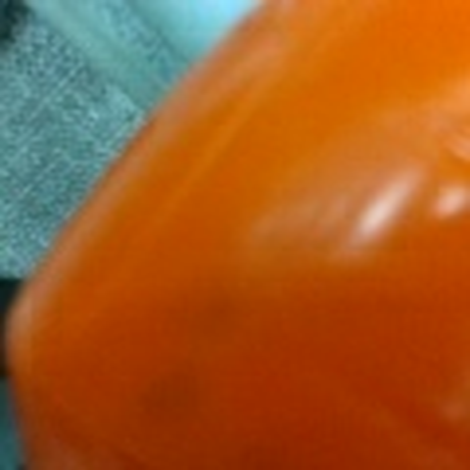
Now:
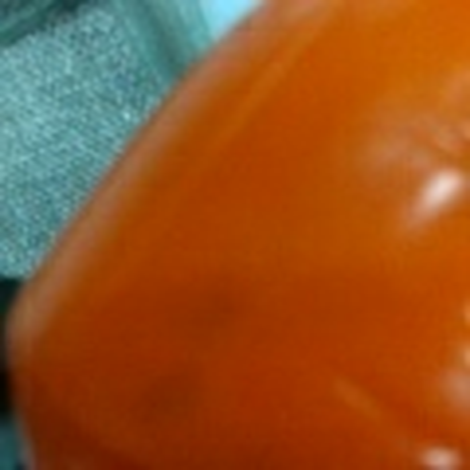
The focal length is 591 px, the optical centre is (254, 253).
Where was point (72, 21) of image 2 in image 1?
[11, 46]
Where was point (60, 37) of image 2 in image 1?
[8, 66]
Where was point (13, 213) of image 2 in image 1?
[35, 244]
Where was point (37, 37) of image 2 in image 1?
out of view
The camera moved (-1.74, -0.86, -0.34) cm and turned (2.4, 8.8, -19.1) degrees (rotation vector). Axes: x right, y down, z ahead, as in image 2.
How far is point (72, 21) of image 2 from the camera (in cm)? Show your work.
In image 1: (11, 46)
Lens distortion: too large to triangulate
Depth ≈ 13.6 cm
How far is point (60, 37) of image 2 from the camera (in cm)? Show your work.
In image 1: (8, 66)
Lens distortion: too large to triangulate
Depth ≈ 13.7 cm
